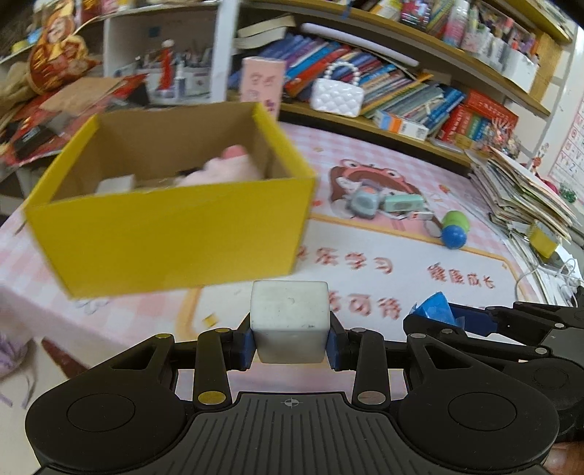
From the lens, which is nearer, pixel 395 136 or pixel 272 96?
pixel 272 96

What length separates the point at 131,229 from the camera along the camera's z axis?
0.180 m

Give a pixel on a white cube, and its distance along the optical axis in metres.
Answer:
[290, 320], 0.121 metres

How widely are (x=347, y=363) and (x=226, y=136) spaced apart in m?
0.350

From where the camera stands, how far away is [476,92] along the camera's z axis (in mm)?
571

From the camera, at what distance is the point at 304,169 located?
216 mm

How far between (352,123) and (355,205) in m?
0.362

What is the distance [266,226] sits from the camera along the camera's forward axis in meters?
0.225

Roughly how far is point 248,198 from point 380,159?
0.472 metres

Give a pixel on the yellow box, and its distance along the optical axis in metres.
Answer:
(171, 241), 0.202 metres

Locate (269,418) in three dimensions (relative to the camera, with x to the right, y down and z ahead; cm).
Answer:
(-0.5, 3.7, 5.4)

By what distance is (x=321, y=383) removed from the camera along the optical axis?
8.40 inches

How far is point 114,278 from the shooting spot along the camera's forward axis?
0.210 metres

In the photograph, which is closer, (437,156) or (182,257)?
(182,257)

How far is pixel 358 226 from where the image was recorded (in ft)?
1.229

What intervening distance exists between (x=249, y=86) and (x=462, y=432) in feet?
1.912

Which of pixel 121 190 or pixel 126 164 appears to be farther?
pixel 126 164

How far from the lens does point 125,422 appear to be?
45 millimetres

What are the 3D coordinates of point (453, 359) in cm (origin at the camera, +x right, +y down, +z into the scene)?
(5.4, 3.6, 7.5)
